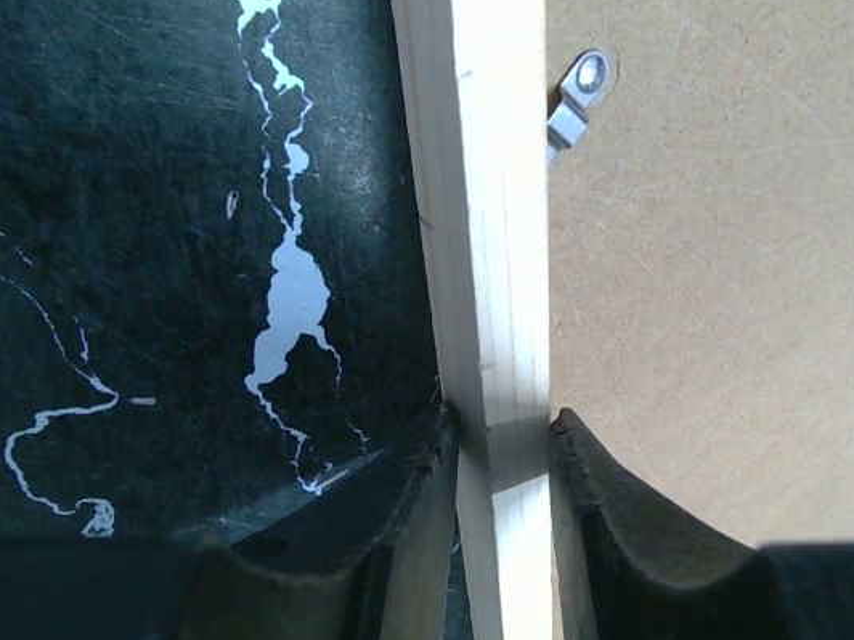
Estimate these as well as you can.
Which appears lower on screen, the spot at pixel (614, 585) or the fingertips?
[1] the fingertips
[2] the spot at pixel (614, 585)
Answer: 2
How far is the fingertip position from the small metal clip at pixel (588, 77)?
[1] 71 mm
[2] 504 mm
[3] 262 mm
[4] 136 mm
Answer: 1
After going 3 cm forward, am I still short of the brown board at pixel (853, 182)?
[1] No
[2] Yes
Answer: 2
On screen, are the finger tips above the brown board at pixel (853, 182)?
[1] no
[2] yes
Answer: 1
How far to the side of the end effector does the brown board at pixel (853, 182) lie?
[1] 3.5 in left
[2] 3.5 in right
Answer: 2
